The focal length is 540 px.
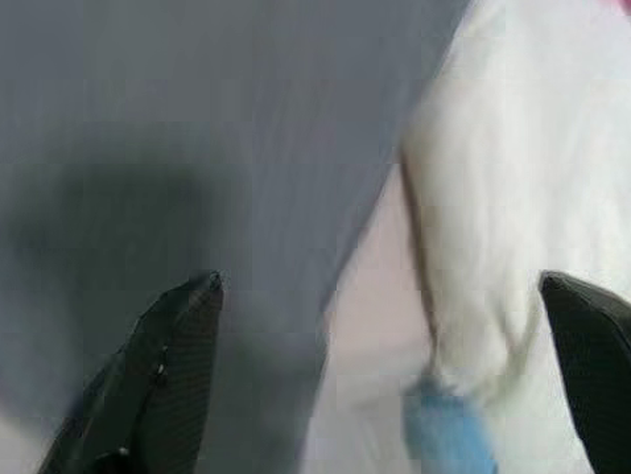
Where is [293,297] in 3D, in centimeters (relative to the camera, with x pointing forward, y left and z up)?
(18.8, 0.7, -2.1)

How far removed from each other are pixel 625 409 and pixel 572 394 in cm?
1.9

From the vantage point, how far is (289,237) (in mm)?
186

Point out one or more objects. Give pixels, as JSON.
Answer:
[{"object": "white plush toy", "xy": [574, 202]}]

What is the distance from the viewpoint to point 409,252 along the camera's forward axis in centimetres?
27.9

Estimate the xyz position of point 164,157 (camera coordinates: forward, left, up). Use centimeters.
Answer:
(17.6, 4.9, 2.6)

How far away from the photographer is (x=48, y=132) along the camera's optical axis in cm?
16.8

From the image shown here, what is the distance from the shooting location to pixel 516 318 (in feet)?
0.87

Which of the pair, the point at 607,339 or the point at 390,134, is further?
the point at 390,134

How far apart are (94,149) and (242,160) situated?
47mm

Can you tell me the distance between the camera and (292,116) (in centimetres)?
19.3

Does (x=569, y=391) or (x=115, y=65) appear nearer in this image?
(x=569, y=391)

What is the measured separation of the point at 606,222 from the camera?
0.929 ft

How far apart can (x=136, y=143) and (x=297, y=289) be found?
0.07m

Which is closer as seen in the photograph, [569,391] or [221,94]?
[569,391]

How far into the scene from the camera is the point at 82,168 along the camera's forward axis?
16.9cm

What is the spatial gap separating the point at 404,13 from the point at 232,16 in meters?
0.07

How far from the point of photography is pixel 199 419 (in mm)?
96
